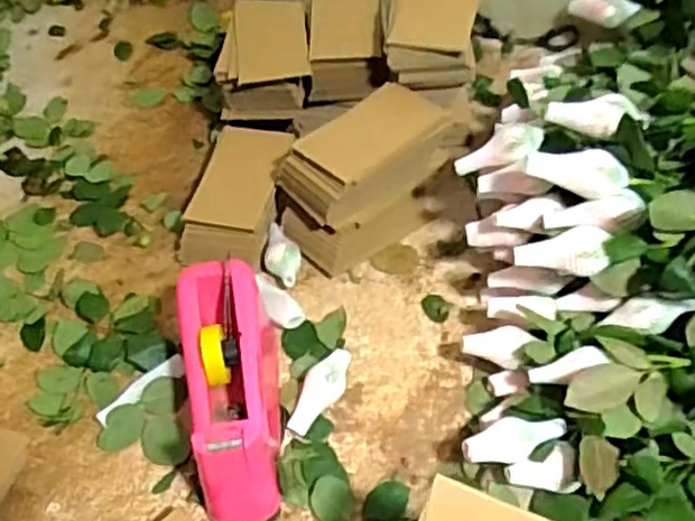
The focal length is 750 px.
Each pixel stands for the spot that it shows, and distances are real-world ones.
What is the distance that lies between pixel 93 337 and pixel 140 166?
0.25m

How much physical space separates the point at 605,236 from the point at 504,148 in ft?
0.41

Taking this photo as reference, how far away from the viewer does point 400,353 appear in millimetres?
713

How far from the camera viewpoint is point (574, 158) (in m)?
0.61

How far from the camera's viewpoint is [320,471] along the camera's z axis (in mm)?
632

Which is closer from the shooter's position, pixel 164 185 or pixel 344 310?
pixel 344 310

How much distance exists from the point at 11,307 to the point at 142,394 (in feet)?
0.62

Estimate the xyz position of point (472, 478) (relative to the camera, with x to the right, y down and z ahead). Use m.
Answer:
(0.105, 0.184, 0.631)

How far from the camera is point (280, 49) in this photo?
32.67 inches

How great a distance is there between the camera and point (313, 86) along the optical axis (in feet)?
2.78

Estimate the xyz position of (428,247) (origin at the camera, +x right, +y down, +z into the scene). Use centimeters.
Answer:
(8.6, -1.4, 79.7)

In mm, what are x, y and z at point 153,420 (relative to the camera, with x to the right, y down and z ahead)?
(-176, 145, 673)

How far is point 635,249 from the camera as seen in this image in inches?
23.60

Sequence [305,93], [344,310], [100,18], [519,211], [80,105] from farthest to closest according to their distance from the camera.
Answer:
[100,18], [80,105], [305,93], [344,310], [519,211]

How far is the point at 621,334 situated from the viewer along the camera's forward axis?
0.62 meters

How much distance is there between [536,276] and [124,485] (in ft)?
1.31

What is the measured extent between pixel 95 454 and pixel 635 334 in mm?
469

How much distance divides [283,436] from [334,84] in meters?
0.40

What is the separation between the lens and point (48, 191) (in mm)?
862

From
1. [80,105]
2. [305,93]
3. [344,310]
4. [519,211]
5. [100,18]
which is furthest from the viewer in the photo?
[100,18]

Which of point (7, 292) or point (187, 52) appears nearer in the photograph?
point (7, 292)

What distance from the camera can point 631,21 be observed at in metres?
0.88
